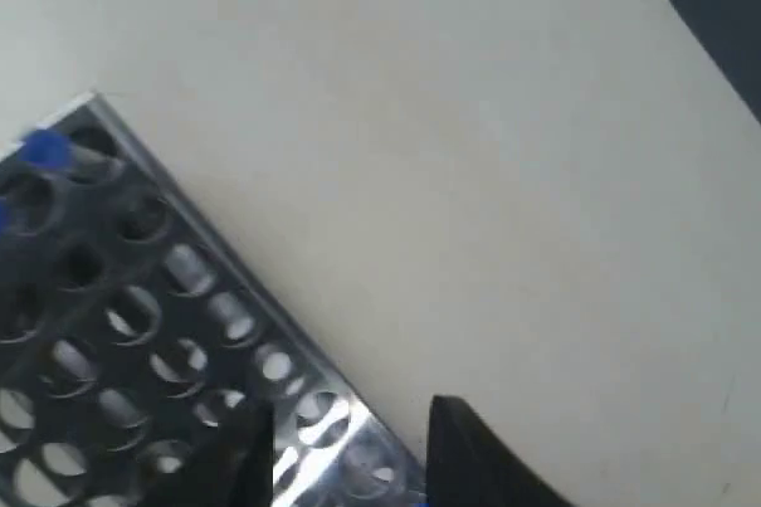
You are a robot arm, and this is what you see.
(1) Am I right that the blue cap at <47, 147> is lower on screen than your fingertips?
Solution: no
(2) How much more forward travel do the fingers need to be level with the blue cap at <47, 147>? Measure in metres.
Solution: 0.11 m
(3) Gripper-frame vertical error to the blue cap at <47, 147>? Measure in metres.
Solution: up 0.04 m
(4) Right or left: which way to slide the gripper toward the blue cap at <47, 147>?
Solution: left
